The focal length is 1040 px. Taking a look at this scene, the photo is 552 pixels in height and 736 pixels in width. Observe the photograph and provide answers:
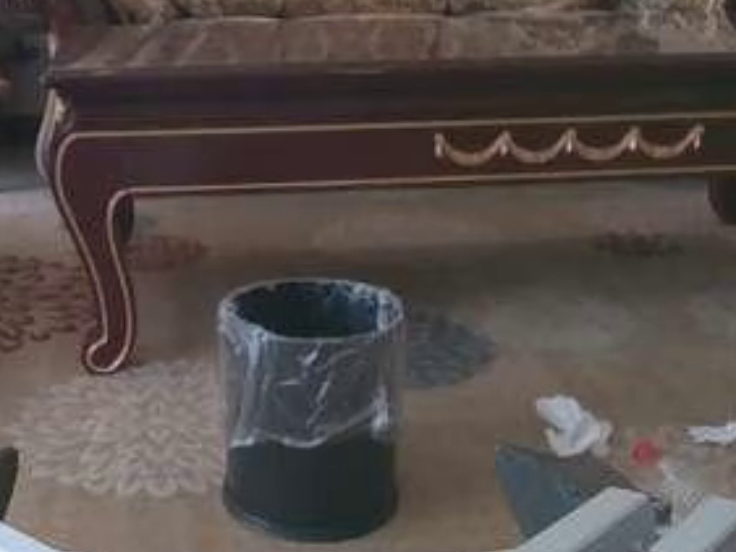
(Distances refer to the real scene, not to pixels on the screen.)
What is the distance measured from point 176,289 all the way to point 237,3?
1.41 m

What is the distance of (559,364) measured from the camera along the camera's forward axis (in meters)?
1.81

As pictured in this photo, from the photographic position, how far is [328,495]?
4.080 feet

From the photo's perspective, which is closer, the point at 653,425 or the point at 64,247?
the point at 653,425

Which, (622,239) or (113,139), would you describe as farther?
(622,239)

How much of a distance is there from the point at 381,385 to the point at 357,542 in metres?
0.20

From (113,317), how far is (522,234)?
1.20m

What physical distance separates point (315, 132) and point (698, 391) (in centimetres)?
72.8

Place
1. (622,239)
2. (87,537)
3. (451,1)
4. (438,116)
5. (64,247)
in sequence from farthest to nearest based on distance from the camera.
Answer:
(451,1)
(622,239)
(64,247)
(438,116)
(87,537)

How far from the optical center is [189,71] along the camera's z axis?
1545 mm

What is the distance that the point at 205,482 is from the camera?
1.38m

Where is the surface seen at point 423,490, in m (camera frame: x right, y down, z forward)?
(0.067, 0.280, 1.391)

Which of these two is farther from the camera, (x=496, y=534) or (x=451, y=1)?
(x=451, y=1)

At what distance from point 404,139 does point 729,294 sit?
859 millimetres

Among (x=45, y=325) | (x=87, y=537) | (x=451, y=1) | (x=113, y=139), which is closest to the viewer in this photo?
(x=87, y=537)

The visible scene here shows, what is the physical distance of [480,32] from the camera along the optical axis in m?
2.01

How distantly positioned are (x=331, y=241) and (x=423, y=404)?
0.87 m

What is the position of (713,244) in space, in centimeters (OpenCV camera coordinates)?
(77.6, -7.5, 250.4)

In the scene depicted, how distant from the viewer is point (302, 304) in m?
1.38

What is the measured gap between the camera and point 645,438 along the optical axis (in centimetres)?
156.1

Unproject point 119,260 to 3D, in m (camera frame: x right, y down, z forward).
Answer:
(-0.398, -0.025, 1.617)

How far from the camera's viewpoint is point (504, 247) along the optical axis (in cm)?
244.0

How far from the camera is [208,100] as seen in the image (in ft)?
5.18
